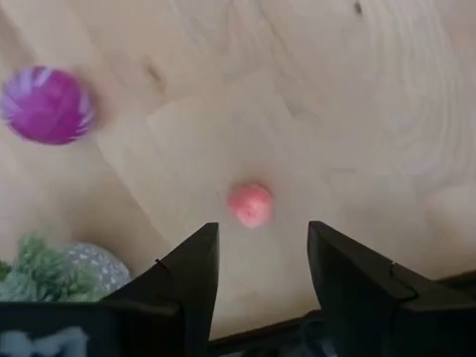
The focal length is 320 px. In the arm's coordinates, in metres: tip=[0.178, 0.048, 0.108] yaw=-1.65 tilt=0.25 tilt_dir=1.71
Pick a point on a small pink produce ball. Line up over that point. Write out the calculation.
Small pink produce ball: pixel (48, 110)
Where the gripper would land: (290, 139)
Offset right in the picture ≈ -0.145 m
Offset up in the picture ≈ 0.022 m
Picture right, in the arm's axes = (cos(yaw), sin(yaw)) = (cos(-1.65), sin(-1.65)) = (-0.079, -0.997)
Picture up, in the arm's axes = (-sin(yaw), cos(yaw)) = (0.997, -0.079)
Move = offset right × picture right + offset up × picture up = -0.145 × (-0.079, -0.997) + 0.022 × (0.997, -0.079) = (0.033, 0.143) m
Target = tip + move = (0.178, 0.048) + (0.033, 0.143) = (0.211, 0.191) m
Distance to move = √(0.033² + 0.143²) = 0.147 m
Lined up to begin with (within 0.02 m)? 0.147 ≥ 0.02, so no
